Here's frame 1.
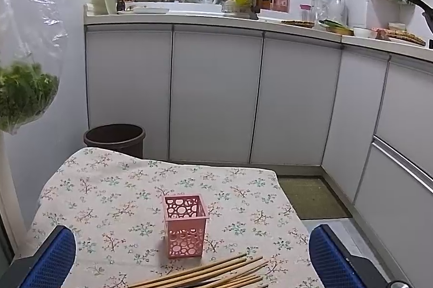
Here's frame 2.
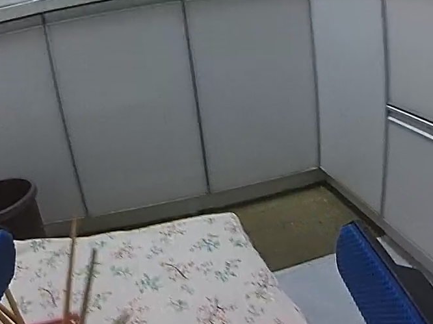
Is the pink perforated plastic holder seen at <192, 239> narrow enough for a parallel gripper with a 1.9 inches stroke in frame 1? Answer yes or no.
no
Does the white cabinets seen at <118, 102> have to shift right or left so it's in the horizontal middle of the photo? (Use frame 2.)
right
